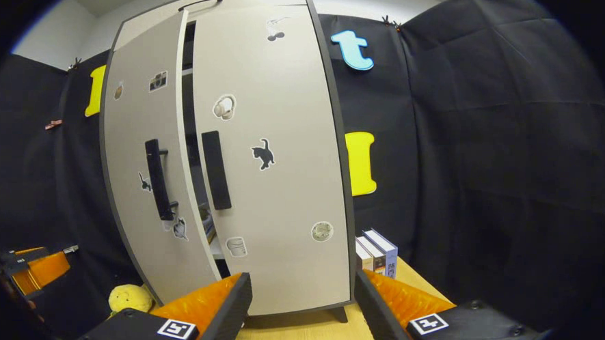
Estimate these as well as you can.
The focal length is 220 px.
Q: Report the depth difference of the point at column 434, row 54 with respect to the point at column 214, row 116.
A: ~41.0 centimeters.
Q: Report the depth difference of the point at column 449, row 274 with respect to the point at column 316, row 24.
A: ~40.1 centimeters.
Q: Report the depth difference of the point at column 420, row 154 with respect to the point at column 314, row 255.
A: ~59.7 centimeters.
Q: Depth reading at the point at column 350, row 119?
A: ~89.0 centimeters.
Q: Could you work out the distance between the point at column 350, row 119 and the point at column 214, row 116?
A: ~65.9 centimeters.
